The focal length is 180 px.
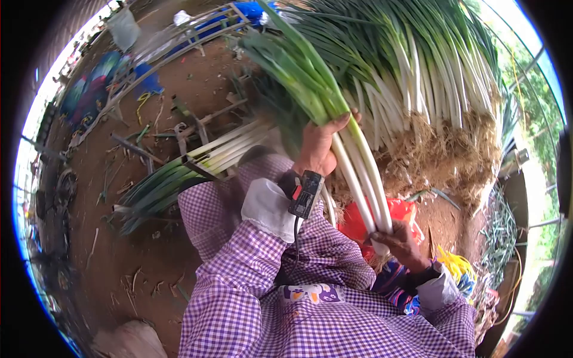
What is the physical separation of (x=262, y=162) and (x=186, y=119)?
0.566 m

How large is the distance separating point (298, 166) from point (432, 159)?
1.800 feet

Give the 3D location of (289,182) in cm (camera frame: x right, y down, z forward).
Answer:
(-0.4, 1.6, 29.9)

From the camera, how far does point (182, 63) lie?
1203 millimetres

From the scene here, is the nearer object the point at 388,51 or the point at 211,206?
the point at 211,206

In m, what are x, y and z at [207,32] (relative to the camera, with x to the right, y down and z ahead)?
(-0.665, -1.102, 1.012)

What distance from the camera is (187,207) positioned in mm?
353

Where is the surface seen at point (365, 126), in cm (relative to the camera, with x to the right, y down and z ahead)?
(27.2, -17.1, 62.7)

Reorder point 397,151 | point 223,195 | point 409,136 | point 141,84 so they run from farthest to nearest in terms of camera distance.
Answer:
point 141,84 > point 397,151 > point 409,136 > point 223,195

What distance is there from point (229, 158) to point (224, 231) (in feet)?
1.229

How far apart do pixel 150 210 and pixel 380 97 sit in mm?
1021

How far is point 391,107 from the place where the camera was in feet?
1.809

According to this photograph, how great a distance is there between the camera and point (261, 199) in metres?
0.288

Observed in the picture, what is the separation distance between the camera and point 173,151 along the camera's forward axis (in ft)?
3.364

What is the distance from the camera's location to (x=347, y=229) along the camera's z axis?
0.833m

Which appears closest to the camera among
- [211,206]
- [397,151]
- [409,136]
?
[211,206]

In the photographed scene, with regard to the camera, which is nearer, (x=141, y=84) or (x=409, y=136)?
(x=409, y=136)

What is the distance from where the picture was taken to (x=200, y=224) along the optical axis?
1.162 ft

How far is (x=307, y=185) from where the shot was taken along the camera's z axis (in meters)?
0.257

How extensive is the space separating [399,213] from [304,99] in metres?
0.655

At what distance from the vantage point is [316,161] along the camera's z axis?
0.996 ft

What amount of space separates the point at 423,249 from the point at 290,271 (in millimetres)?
885
